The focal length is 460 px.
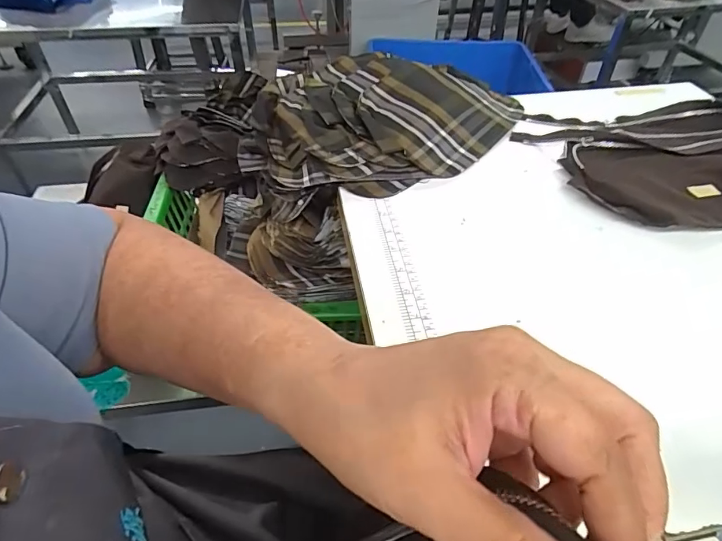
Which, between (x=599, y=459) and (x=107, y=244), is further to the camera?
(x=107, y=244)

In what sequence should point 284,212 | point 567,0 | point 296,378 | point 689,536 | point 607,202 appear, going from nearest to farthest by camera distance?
point 296,378, point 689,536, point 607,202, point 284,212, point 567,0

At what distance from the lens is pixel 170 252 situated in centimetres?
27.5

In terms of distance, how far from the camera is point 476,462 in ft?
0.517

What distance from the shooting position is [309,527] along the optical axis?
15.84 inches

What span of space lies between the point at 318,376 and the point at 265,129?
41.9 centimetres

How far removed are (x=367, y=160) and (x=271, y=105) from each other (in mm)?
143

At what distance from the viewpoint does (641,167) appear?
0.488 metres

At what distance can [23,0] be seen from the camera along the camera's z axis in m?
1.296

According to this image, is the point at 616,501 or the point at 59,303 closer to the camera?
the point at 616,501

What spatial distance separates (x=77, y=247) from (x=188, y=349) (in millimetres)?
107

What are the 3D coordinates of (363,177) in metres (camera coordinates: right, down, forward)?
(0.002, -0.096, 0.470)

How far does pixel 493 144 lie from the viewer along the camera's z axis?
0.531 m

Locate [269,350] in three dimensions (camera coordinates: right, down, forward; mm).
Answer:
(-38, 33, 196)

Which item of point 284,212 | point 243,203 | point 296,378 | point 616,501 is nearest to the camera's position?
point 616,501

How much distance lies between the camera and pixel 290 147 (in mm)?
497

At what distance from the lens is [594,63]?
2172mm

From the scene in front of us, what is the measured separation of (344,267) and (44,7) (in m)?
1.370

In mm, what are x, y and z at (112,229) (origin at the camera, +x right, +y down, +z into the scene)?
(-160, -27, 297)

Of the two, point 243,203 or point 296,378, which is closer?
point 296,378

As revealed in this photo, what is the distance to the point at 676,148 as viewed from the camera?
0.526 metres

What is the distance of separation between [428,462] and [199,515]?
12.79 inches

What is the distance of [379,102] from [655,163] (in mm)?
308
